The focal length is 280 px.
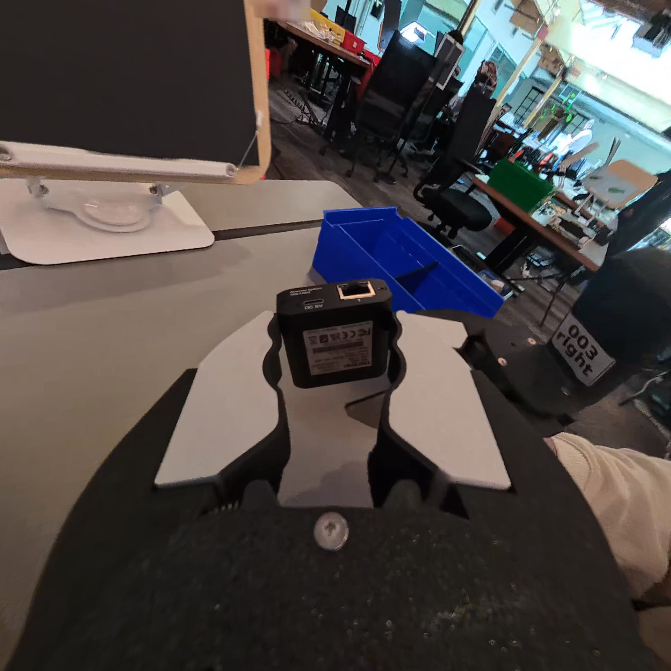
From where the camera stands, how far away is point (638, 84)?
4449mm

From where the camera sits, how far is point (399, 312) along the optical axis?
0.12m

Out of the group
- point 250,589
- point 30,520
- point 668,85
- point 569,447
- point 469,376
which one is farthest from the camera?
point 668,85

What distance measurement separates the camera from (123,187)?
435mm

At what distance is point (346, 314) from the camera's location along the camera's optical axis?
0.12 m

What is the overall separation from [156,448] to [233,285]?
370mm

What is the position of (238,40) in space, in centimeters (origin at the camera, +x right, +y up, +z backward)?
(-10.8, 33.0, -31.5)

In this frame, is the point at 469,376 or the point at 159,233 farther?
the point at 159,233

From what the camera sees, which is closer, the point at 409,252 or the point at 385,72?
the point at 409,252

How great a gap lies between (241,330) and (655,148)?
278.13 inches

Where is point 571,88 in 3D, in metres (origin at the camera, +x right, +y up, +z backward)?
(4.155, 4.333, -4.948)

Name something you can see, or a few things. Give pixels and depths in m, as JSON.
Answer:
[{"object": "small black switch", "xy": [334, 337], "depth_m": 0.132}, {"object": "blue bin", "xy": [403, 258], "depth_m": 0.586}]

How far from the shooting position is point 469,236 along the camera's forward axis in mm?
3093

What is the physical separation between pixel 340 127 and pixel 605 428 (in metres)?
3.57

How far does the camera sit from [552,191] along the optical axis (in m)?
1.33

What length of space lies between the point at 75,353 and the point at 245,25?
0.40 meters

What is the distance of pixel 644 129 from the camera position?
4.41 metres

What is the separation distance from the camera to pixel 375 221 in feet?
1.81
